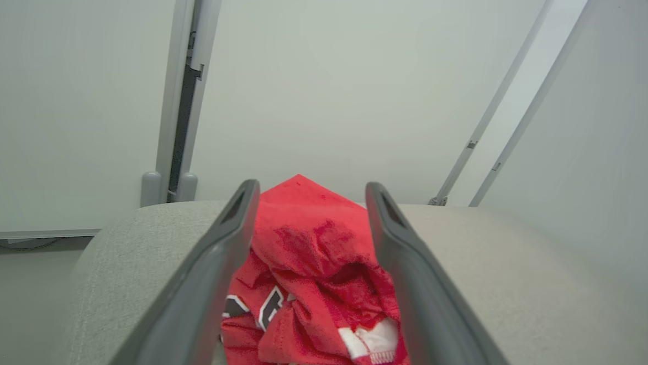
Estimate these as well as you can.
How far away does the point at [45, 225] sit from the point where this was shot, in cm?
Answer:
53.7 cm.
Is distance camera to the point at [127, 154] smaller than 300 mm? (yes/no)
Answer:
No.
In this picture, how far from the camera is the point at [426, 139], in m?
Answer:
0.995 m.
